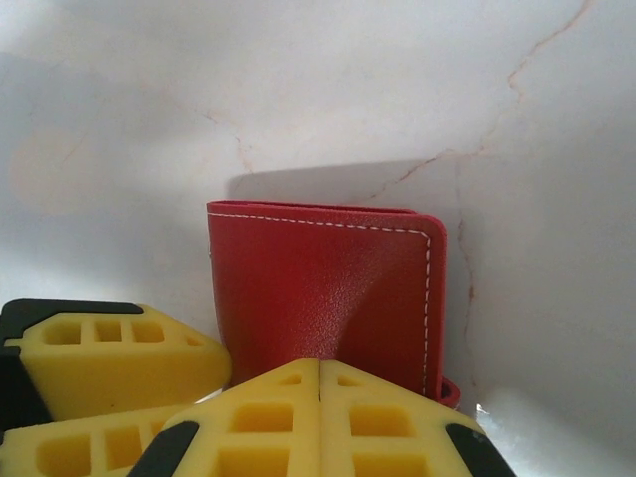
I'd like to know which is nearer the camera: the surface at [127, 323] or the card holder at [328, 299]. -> The card holder at [328, 299].
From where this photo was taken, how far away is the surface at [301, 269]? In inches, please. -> Its depth is about 4 inches.
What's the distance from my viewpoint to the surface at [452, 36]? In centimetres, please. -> The surface at [452, 36] sits about 9 centimetres away.
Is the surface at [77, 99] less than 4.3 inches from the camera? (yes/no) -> no
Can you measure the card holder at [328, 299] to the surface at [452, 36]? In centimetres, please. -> Looks like 7 centimetres.
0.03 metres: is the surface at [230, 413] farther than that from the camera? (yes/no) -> yes
